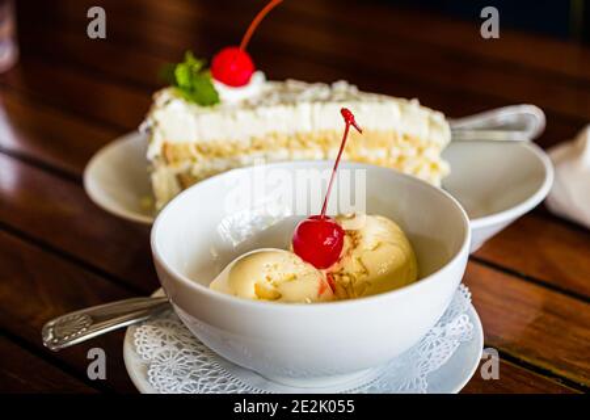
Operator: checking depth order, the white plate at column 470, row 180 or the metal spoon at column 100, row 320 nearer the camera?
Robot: metal spoon
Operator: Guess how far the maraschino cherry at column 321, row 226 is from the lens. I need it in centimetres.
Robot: 46.5
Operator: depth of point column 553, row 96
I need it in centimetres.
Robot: 74.2
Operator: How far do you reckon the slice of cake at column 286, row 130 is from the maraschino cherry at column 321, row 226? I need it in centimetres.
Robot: 11.3
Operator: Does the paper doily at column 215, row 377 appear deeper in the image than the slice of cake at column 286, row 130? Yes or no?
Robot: no
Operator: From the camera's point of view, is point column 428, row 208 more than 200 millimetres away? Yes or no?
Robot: yes
